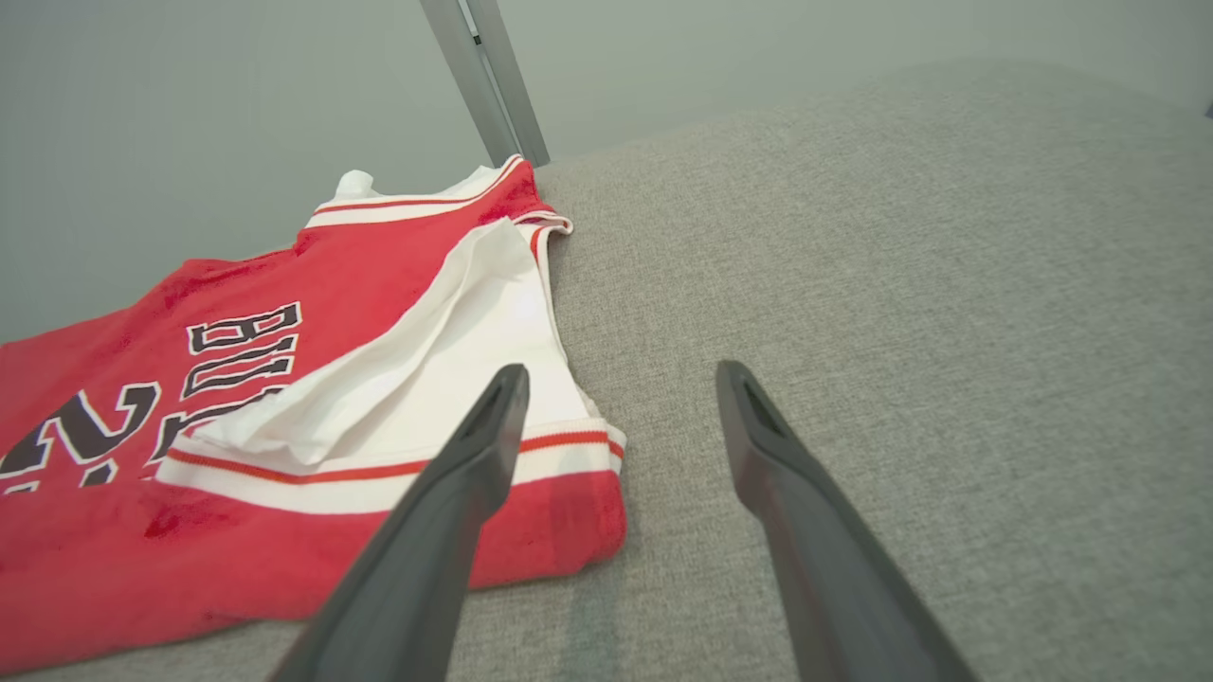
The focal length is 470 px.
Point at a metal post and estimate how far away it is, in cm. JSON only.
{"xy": [482, 75], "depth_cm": 54.3}
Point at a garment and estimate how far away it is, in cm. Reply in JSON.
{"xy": [238, 379], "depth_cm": 21.2}
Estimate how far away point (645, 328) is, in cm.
18.2
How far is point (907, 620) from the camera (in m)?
0.056
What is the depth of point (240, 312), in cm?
25.3
